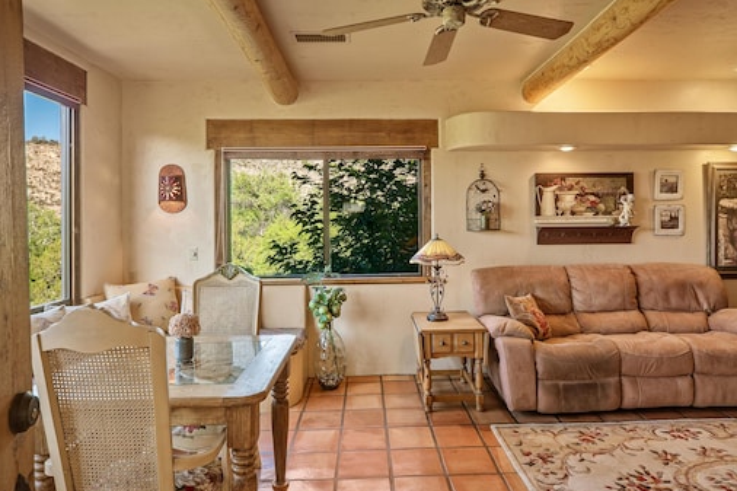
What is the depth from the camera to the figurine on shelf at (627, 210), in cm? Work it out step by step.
Edges: (625, 189), (623, 226)
Physical size across the view: about 33.6 cm
Size in the image = sqrt((625 - 623)^2 + (226 - 189)^2) = 37 px
Focal length: about 490 px
Depth = focal length * physical size / size in the image = 490 * 33.6 / 37 = 445.0 cm
